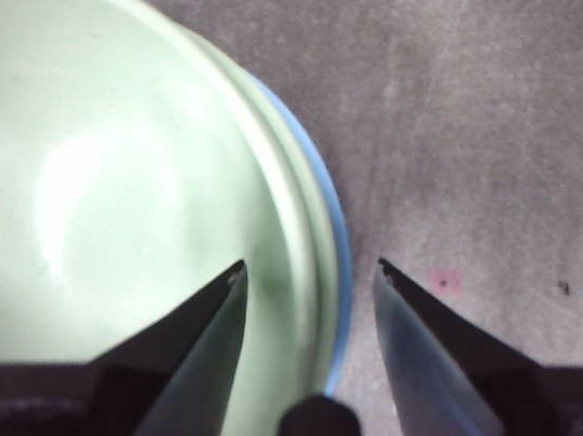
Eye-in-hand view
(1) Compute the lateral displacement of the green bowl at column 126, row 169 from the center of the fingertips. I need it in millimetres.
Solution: 60 millimetres to the left, more or less.
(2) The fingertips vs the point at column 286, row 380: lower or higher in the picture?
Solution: In the picture, the fingertips appear higher than the point at column 286, row 380.
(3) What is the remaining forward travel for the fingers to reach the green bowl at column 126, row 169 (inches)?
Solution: 1.3 inches in the pointing direction.
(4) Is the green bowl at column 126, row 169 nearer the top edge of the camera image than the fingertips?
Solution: Yes.
